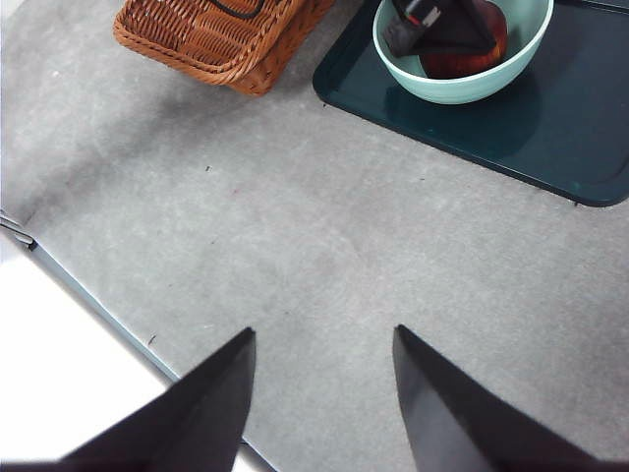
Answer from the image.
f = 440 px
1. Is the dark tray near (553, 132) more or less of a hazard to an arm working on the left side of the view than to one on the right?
Less.
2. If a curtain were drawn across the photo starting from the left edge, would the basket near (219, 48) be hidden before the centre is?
Yes.
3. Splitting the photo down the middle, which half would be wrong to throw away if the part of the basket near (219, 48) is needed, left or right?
Left.
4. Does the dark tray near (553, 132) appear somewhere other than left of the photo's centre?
Yes.
